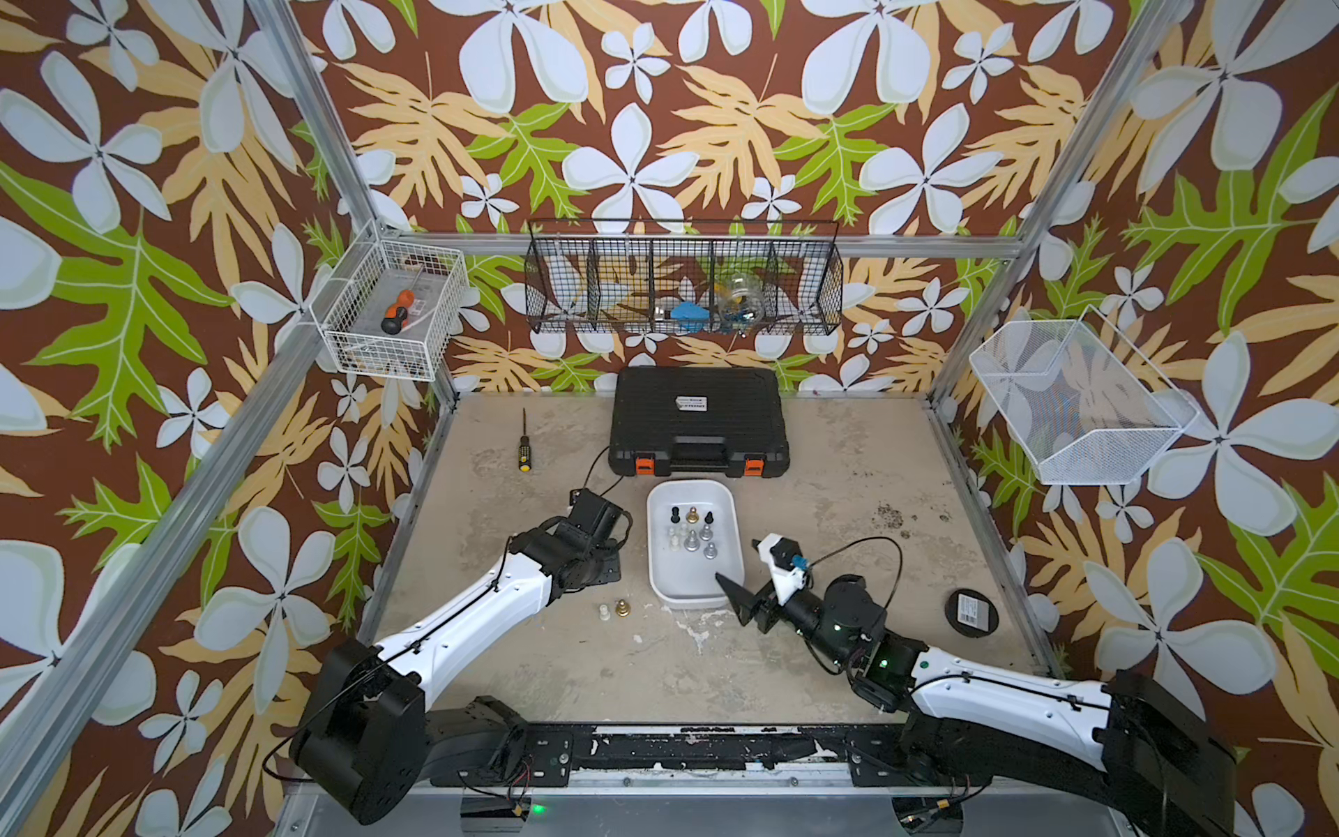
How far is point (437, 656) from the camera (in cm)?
45.2
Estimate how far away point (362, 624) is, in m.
0.933
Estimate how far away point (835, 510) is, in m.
1.036
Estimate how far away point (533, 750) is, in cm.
75.8
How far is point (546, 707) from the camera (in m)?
0.807
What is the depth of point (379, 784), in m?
0.408
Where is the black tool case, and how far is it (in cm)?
(690, 419), 110.7 cm
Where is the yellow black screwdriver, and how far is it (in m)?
(524, 446), 1.112 m
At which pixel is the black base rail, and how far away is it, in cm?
(715, 755), 76.5 cm
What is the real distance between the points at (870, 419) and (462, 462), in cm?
94.0
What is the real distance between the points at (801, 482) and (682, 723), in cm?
52.2
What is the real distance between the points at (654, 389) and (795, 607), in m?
0.649
